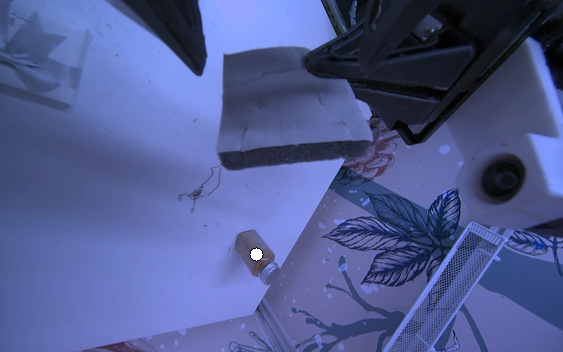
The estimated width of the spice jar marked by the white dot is 0.06 metres.
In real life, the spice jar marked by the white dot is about 0.12 metres long.
